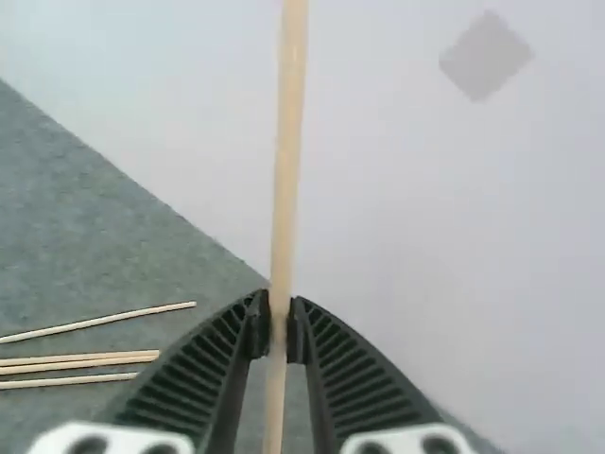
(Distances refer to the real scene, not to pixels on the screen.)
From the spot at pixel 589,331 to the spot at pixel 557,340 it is 3.5 centimetres.
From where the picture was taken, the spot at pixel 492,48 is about 37.1 centimetres away.
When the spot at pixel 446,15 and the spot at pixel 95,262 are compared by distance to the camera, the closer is the spot at pixel 446,15.
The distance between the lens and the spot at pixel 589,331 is 47.2 centimetres.
